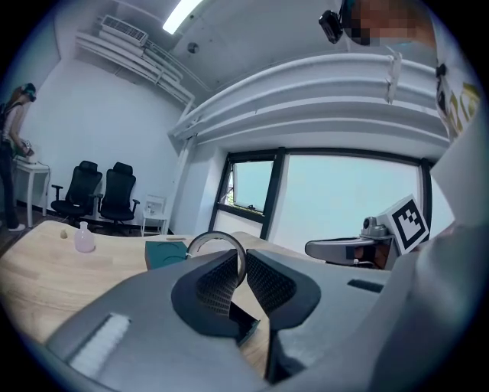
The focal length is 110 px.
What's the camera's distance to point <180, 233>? Roughly 6.2 feet.
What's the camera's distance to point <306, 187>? Roughly 4.0 feet.
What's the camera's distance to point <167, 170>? Roughly 7.0 feet.
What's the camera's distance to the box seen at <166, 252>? Roughly 1.1 feet.
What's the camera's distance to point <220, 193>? Roughly 6.2 feet.
